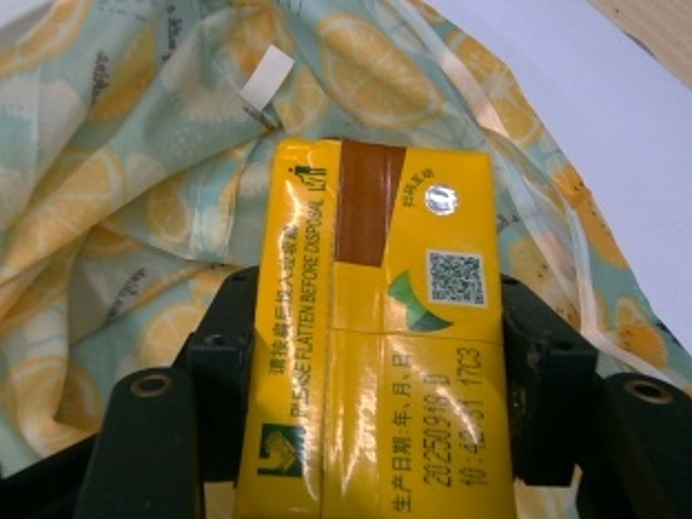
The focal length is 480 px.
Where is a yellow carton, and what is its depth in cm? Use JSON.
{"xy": [362, 400], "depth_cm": 7.4}
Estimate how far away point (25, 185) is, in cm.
12.9
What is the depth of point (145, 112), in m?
0.150
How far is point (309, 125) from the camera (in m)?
0.168
